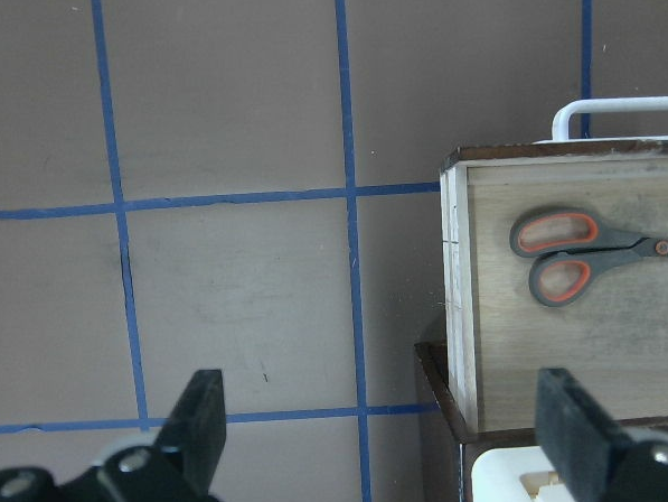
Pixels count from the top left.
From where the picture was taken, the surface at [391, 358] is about 55.9 centimeters away.
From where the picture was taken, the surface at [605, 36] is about 51.0 centimeters away.
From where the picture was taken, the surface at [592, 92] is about 51.8 centimeters away.
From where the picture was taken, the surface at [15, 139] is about 53.5 centimeters away.
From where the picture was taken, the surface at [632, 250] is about 41.4 centimeters away.
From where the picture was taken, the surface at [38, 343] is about 56.4 centimeters away.
